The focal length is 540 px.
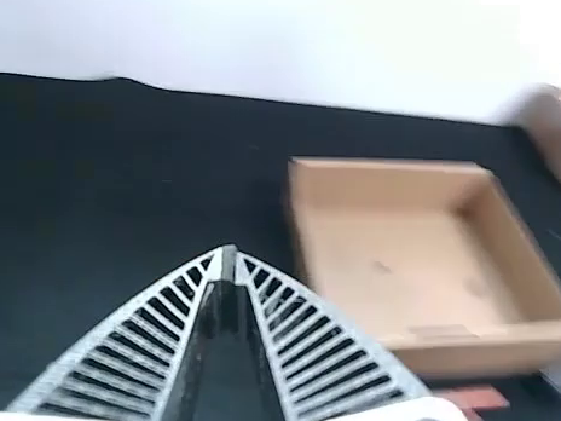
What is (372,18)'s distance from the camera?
51.3cm

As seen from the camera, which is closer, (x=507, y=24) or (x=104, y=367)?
(x=104, y=367)

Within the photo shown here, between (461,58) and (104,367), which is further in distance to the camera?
(461,58)

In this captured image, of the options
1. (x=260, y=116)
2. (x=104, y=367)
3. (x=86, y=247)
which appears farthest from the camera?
(x=260, y=116)

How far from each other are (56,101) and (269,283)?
0.494m

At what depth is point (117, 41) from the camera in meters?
0.527

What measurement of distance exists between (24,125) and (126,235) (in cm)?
17.3

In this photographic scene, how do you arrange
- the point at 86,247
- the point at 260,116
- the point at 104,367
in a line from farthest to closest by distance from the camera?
the point at 260,116, the point at 86,247, the point at 104,367

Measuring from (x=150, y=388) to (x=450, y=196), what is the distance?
0.422 m

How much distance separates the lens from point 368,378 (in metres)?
0.092

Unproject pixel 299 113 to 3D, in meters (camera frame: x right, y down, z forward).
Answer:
(0.020, -0.105, 0.583)

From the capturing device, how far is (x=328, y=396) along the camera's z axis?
0.089 meters

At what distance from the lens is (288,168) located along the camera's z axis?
1.676 feet

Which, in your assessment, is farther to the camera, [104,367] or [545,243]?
[545,243]

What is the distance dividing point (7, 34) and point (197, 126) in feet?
0.651

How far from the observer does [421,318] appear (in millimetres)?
405

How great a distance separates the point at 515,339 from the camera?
1.118 ft

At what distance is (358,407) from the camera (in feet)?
0.285

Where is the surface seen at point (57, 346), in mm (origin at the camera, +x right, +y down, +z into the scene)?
(-138, 84, 347)

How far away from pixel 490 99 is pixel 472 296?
10.18 inches

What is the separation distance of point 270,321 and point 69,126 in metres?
0.460

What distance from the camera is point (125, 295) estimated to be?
38.2 cm

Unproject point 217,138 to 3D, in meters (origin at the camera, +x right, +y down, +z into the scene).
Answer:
(-0.062, -0.071, 0.533)
